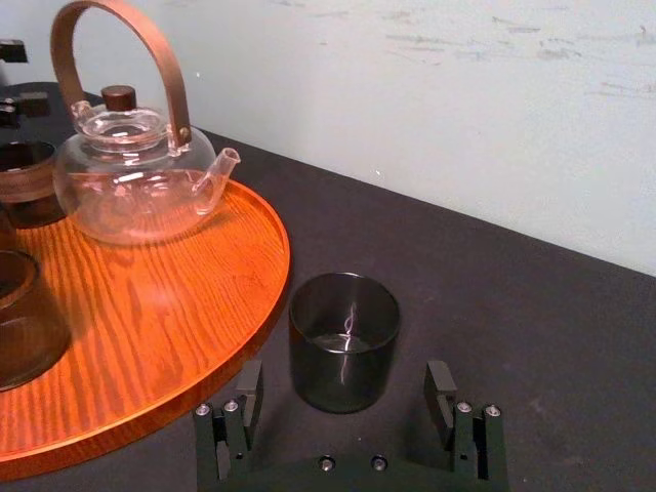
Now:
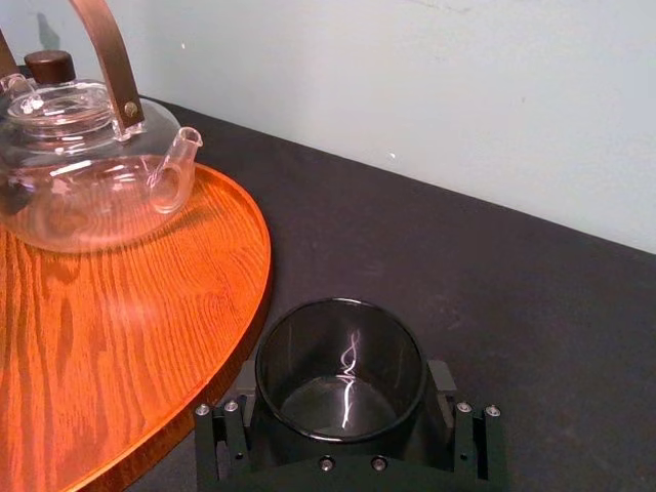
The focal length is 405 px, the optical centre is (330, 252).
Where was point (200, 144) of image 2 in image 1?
[238, 160]
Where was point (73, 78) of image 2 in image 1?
[135, 107]
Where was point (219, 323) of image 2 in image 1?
[254, 296]
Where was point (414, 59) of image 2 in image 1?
[397, 98]
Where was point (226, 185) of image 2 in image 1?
[245, 193]
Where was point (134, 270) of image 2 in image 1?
[179, 258]
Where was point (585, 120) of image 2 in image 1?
[525, 149]
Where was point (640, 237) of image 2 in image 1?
[568, 238]
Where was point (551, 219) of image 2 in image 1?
[503, 225]
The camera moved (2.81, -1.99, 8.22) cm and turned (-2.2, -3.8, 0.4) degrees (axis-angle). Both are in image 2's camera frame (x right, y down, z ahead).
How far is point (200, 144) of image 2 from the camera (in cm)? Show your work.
In image 1: (238, 160)
Lens distortion: small
Without the rotation = (238, 160) rotated by (2.2, 3.8, -0.4) degrees = (264, 145)
Shift in x = 264 - 200 = 64 px
Pixels from centre = 264 - 330 = -66 px
Depth = (focal length * move right - pixels from centre * move ahead) / shift = (405 * 2.81 - (-66) * 8.22) / 64 = (1138.05 - (-542.52)) / 64 = 1680.57 / 64 = 26.3 cm
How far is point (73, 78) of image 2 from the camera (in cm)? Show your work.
In image 1: (135, 107)
Lens distortion: small
Without the rotation = (135, 107) rotated by (2.2, 3.8, -0.4) degrees = (164, 95)
Shift in x = 164 - 73 = 91 px
Pixels from centre = 164 - 330 = -166 px
Depth = (focal length * move right - pixels from centre * move ahead) / shift = (405 * 2.81 - (-166) * 8.22) / 91 = (1138.05 - (-1364.52)) / 91 = 2502.57 / 91 = 27.5 cm
